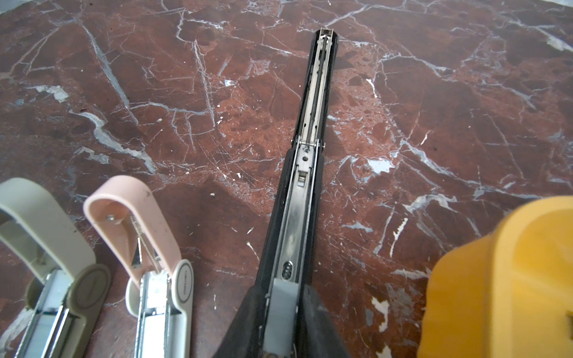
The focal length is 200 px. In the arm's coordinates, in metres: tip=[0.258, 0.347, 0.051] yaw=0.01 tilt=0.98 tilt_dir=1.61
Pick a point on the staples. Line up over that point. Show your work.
Staples: at (283, 297)
Going straight down, the gripper lands at: (277, 296)
Gap right in the image ≈ 0.003 m
Gap up in the image ≈ -0.001 m
Image right, in the arm's axes = (cos(yaw), sin(yaw)) = (cos(0.01), sin(0.01)) = (1.000, 0.010)
Image up, in the arm's axes = (-sin(yaw), cos(yaw)) = (-0.010, 1.000)
Move = gap right × image right + gap up × image up = 0.003 × (1.000, 0.010) + (-0.001) × (-0.010, 1.000) = (0.003, -0.001) m
New position = tip + move = (0.258, 0.347) + (0.003, -0.001) = (0.261, 0.346) m
Distance to move = √(0.003² + (-0.001)²) = 0.003 m
Lined up before the move (within 0.02 m)? 0.003 < 0.02, so yes
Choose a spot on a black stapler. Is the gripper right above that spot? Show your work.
Black stapler: at (309, 124)
Going straight down, the gripper lands at: (277, 296)
Gap right in the image ≈ 0.026 m
Gap up in the image ≈ 0.112 m
Image right, in the arm's axes = (cos(yaw), sin(yaw)) = (cos(0.01), sin(0.01)) = (1.000, 0.010)
Image up, in the arm's axes = (-sin(yaw), cos(yaw)) = (-0.010, 1.000)
Move = gap right × image right + gap up × image up = 0.026 × (1.000, 0.010) + 0.112 × (-0.010, 1.000) = (0.025, 0.112) m
New position = tip + move = (0.258, 0.347) + (0.025, 0.112) = (0.283, 0.459) m
Distance to move = √(0.025² + 0.112²) = 0.115 m
Lined up (within 0.02 m)? 0.115 ≥ 0.02, so no
